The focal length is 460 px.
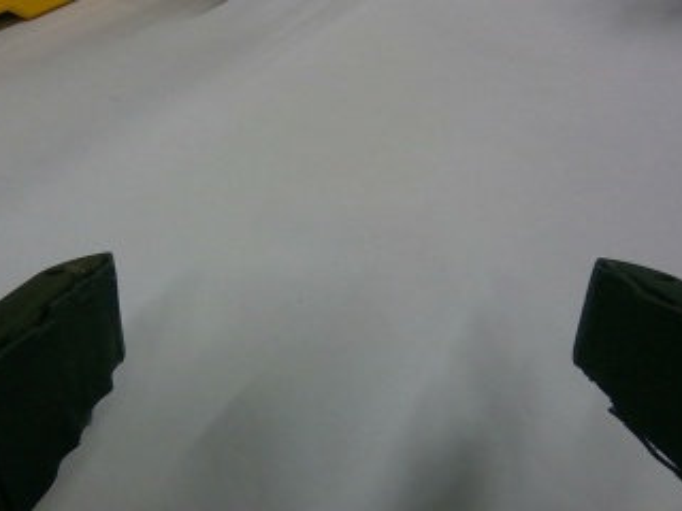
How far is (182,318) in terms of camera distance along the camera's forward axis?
0.130m

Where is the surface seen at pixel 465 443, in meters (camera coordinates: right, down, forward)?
(0.031, 0.047, 0.117)

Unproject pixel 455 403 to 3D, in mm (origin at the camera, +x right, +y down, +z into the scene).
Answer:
(29, 39, 123)

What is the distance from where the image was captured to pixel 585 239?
0.165m

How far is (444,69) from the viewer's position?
0.228m

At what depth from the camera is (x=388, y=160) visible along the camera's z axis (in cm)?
18.2

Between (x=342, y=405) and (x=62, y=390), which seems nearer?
(x=62, y=390)

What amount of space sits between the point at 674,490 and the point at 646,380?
0.192ft

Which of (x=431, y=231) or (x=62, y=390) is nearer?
(x=62, y=390)

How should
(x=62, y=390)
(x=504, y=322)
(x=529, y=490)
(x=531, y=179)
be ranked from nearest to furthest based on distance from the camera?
(x=62, y=390) < (x=529, y=490) < (x=504, y=322) < (x=531, y=179)

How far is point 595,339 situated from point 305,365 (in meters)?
0.069

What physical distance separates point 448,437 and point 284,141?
124mm

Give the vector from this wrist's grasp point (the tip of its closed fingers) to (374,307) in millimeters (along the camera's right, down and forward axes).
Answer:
(8, 9, 26)

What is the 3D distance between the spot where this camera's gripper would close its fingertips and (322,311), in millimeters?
26

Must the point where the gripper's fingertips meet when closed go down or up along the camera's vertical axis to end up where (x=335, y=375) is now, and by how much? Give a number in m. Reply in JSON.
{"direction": "down", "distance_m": 0.026}

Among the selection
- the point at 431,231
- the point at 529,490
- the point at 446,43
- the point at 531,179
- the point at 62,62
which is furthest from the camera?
the point at 446,43

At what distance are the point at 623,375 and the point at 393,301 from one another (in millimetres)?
67

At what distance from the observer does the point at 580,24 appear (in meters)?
0.270

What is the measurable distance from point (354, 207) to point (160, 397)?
0.089 metres

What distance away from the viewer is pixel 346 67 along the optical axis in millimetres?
223

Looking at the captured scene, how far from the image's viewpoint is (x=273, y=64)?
0.723 ft

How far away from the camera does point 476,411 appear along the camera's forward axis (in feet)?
0.400

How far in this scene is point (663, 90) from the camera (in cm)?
23.1

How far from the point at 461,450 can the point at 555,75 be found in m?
0.194

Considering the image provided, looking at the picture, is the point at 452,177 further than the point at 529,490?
Yes

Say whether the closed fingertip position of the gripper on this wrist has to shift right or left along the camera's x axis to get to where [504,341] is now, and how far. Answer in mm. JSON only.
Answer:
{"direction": "right", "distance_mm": 45}

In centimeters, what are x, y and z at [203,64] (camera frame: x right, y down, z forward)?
(-6.6, -9.2, 21.6)
